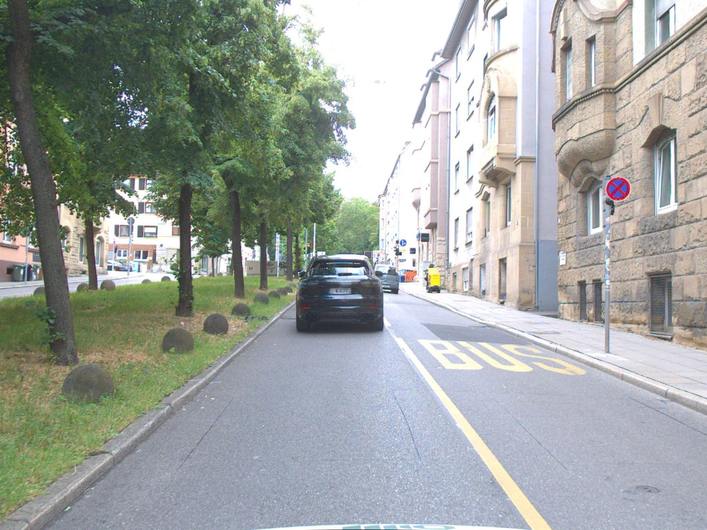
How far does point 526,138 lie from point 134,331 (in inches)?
715

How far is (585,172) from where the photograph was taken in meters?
19.1

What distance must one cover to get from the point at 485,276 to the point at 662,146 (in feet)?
60.9

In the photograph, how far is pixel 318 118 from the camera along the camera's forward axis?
23.2 m

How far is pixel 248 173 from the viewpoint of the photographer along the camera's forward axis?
22.9 metres

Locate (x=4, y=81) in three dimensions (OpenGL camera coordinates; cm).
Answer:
(-435, 218, -894)

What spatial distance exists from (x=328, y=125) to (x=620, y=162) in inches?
388

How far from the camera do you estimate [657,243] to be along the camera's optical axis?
580 inches

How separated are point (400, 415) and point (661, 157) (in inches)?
431

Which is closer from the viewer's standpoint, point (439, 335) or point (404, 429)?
point (404, 429)

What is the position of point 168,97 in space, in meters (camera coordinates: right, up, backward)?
(-3.35, 2.90, -12.97)

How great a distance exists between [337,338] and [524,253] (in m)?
13.6

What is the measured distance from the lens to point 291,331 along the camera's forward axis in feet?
53.1

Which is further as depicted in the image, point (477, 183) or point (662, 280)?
point (477, 183)

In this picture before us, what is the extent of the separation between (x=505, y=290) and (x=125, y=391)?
2391cm

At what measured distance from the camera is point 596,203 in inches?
772

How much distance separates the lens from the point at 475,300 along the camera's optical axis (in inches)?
1255

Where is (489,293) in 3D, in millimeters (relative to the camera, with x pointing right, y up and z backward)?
(6033, -1187, -31491)

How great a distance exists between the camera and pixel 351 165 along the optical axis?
27.1 meters

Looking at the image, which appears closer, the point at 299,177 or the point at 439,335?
the point at 439,335

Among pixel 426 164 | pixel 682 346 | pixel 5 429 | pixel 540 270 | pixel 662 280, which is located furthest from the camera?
pixel 426 164

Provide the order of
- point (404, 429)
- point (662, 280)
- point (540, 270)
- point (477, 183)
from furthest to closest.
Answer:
1. point (477, 183)
2. point (540, 270)
3. point (662, 280)
4. point (404, 429)

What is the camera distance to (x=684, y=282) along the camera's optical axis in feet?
44.4
